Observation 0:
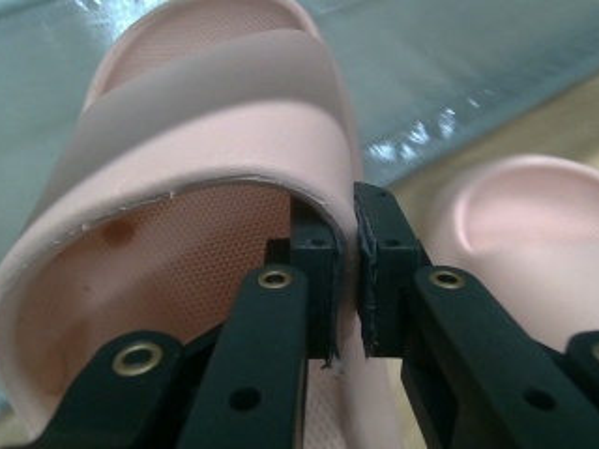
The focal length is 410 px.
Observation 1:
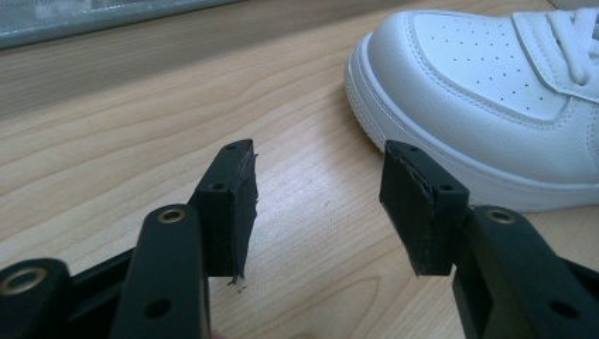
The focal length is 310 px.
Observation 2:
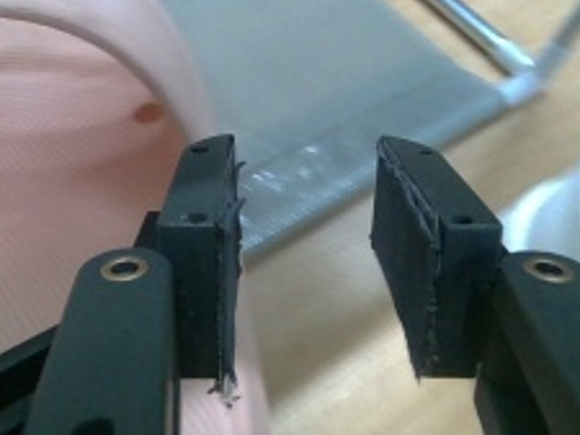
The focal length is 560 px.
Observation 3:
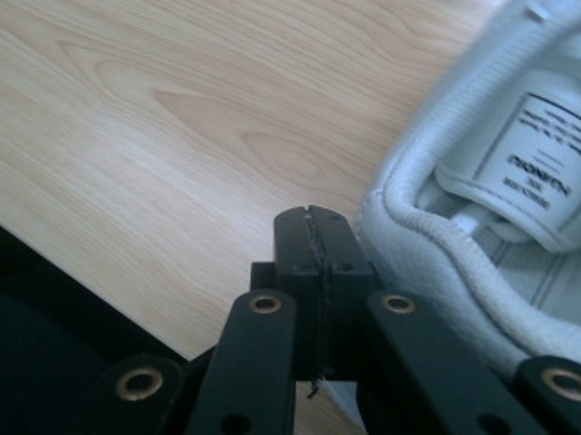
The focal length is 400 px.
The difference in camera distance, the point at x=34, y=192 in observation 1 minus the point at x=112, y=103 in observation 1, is -1.1 inches.
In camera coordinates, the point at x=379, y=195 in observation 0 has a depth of 4.0 inches.
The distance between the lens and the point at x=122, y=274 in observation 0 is 5.2 inches.
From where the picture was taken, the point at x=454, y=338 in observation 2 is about 3.4 inches away.
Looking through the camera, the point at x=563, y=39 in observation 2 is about 9.0 inches away.
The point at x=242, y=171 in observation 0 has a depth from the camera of 3.3 inches.
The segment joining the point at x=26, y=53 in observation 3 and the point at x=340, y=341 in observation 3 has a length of 9.7 inches.
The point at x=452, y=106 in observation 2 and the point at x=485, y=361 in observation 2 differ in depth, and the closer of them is the point at x=485, y=361 in observation 2.
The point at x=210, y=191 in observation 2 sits 3.4 inches from the camera.
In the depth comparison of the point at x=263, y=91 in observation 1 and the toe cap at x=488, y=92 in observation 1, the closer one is the toe cap at x=488, y=92 in observation 1.
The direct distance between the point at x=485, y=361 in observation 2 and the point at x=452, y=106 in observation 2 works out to 6.5 inches.
